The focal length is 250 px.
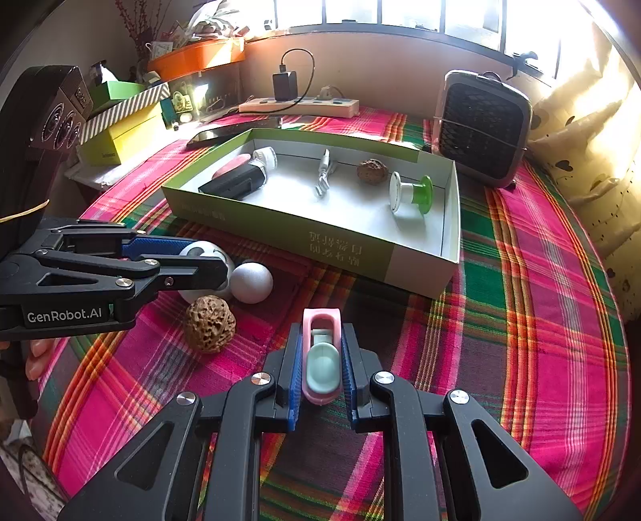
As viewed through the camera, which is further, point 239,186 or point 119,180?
point 119,180

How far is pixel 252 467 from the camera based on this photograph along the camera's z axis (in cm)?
4.6

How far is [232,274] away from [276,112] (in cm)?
43.6

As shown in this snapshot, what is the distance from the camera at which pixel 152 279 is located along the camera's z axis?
9.1 centimetres

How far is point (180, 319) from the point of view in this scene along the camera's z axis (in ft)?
0.461

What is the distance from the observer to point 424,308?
0.466 ft

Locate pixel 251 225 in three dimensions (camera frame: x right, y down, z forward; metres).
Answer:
(-0.047, -0.030, 0.166)

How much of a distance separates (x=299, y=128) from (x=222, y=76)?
385mm

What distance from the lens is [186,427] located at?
0.052m

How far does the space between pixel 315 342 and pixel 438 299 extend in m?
0.088

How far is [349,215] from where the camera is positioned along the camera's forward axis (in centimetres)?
19.8

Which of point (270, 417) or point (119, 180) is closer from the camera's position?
point (270, 417)

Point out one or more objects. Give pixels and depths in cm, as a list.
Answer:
- pink clip (321, 353): 10.2 cm

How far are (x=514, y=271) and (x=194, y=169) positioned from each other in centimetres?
30.8

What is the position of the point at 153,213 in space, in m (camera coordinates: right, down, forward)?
(-0.181, -0.061, 0.222)

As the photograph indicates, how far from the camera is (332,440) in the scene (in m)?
0.097

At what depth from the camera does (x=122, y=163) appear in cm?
36.6

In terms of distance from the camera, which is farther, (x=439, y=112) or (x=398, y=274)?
(x=439, y=112)
